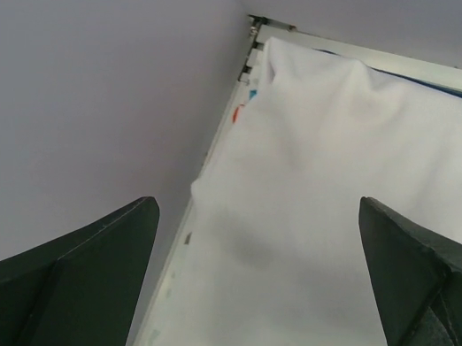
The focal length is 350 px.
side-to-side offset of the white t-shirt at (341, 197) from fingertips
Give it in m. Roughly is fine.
It comes to 0.07 meters right.
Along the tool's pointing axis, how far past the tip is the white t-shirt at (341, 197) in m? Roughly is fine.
About 0.08 meters.
